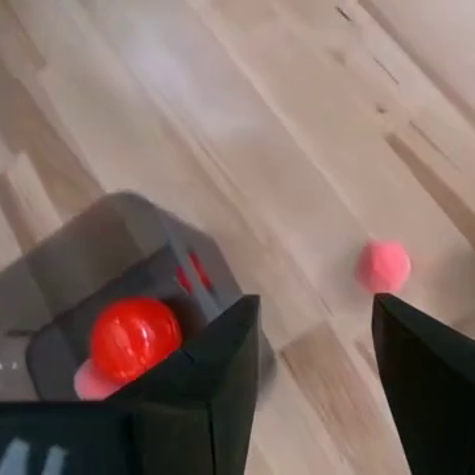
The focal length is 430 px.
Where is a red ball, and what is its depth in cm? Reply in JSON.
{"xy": [136, 334], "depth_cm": 25.0}
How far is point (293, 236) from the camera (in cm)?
27.7
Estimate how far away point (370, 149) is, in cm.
27.0
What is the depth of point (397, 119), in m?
0.268
